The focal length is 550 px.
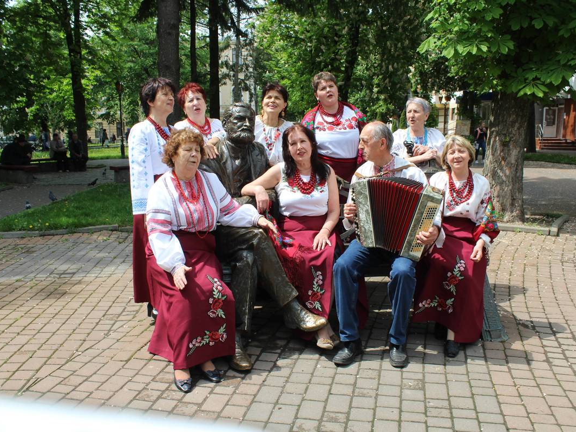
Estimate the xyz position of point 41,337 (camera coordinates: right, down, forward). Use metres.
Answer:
(-2.12, 1.05, 4.82)

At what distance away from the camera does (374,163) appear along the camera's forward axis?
4755 millimetres

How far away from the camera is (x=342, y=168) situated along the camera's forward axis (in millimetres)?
5520

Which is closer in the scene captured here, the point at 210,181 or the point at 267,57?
the point at 210,181

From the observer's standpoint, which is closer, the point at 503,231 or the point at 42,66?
the point at 503,231

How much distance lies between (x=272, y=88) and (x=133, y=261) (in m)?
2.11

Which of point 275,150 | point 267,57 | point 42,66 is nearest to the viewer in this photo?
point 275,150

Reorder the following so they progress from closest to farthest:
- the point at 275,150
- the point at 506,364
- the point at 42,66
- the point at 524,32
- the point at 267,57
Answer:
1. the point at 506,364
2. the point at 275,150
3. the point at 524,32
4. the point at 42,66
5. the point at 267,57

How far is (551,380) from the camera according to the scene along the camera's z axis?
12.8 feet

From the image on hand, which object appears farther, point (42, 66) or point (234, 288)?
point (42, 66)

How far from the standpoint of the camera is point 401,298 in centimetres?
427

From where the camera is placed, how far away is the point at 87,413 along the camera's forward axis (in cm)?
113

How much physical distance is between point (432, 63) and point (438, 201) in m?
22.6

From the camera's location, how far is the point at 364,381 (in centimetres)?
396

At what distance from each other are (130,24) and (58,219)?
389 inches

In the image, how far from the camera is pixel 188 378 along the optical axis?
389 centimetres

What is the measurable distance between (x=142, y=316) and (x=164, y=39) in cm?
662

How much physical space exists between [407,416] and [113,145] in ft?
171

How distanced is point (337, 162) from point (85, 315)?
9.42ft

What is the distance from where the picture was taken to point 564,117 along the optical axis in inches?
1306

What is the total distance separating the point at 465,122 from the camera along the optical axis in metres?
22.3

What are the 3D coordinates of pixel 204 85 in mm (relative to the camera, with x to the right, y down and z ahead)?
(-4177, -6576, 27955)

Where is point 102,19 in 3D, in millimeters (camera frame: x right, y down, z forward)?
(-7161, -7603, 21530)
